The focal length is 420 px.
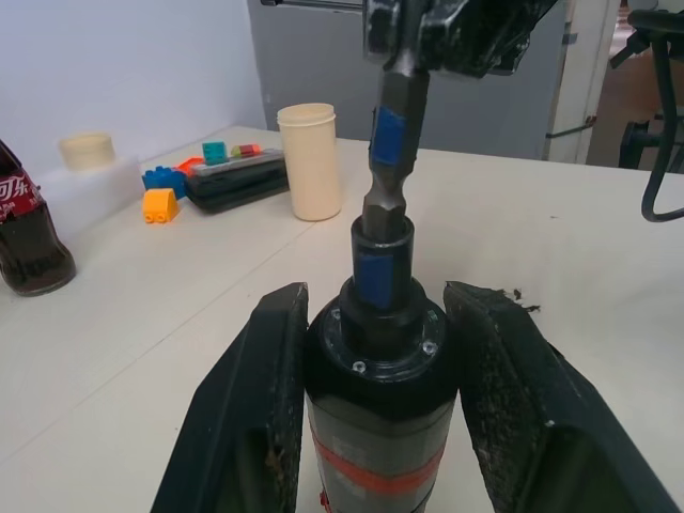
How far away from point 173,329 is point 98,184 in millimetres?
278

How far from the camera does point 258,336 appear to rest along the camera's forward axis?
70 mm

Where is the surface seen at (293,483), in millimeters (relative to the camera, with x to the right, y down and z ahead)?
(-8, 36, 68)

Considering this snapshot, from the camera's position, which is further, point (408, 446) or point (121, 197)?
point (121, 197)

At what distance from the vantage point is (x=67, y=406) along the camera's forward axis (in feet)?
0.891

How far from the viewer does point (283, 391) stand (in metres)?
0.063

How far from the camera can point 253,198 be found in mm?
527

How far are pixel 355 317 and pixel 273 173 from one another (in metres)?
0.482

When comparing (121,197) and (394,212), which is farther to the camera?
(121,197)

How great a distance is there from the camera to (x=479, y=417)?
0.247ft

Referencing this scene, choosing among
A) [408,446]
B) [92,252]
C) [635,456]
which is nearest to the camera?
[635,456]

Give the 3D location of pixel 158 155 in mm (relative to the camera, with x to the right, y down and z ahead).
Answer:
(-321, -184, 737)

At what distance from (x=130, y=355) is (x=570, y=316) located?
32.1 centimetres

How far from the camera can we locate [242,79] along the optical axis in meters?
0.860

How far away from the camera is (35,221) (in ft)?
1.213

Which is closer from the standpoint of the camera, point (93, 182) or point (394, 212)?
point (394, 212)

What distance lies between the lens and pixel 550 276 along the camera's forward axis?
34.7 cm

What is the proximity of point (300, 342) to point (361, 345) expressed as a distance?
0.039 feet

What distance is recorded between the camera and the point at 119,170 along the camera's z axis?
52.9cm

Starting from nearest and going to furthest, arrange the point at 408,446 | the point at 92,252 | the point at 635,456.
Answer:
the point at 635,456
the point at 408,446
the point at 92,252

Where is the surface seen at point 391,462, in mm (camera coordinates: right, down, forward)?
(10, 40, 82)

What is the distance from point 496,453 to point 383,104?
0.060 m

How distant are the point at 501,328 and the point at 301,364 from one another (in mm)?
36
